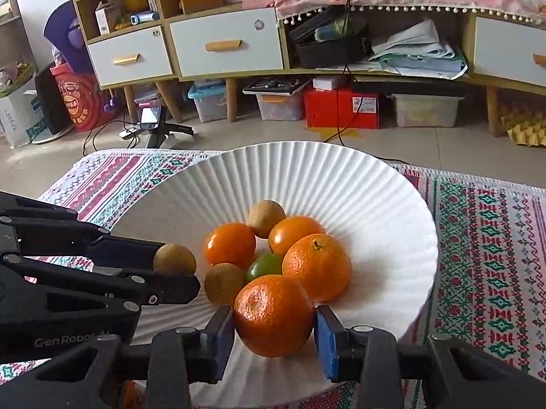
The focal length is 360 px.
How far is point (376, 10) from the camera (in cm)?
87.7
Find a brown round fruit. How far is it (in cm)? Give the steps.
Pixel: (173, 259)
Opposite edges: (153, 257), (195, 260)
Size in pixels = √((195 - 153)² + (260 - 257)²) = 42 px
True size ≈ 2.5 cm
Distance = focal length × true size / size in pixels = 360 × 2.5 / 42 = 21.4 cm
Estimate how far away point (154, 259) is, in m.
0.204
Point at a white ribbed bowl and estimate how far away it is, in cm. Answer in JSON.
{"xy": [366, 204], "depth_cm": 22.9}
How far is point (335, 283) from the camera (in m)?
0.181
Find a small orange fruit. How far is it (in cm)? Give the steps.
Pixel: (272, 308)
Opposite edges: (251, 281), (295, 352)
Size in pixels = √((295 - 251)² + (352 - 281)²) = 84 px
True size ≈ 3.2 cm
Distance = focal length × true size / size in pixels = 360 × 3.2 / 84 = 13.7 cm
